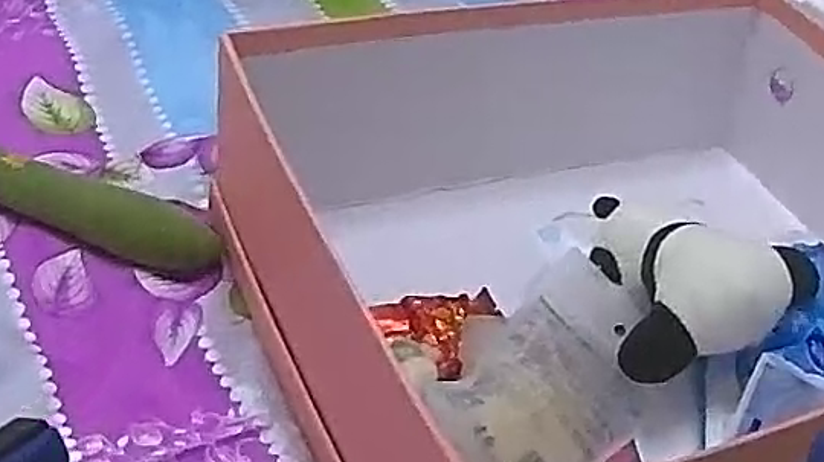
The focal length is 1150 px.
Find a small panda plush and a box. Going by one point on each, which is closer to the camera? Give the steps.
Small panda plush: pixel (717, 293), depth ≈ 46.3 cm
Box: pixel (395, 156), depth ≈ 62.2 cm
Compare the depths: 46.3 < 62.2
Answer: small panda plush
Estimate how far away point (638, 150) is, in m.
0.69
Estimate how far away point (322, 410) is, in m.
0.46
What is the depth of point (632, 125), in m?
0.68
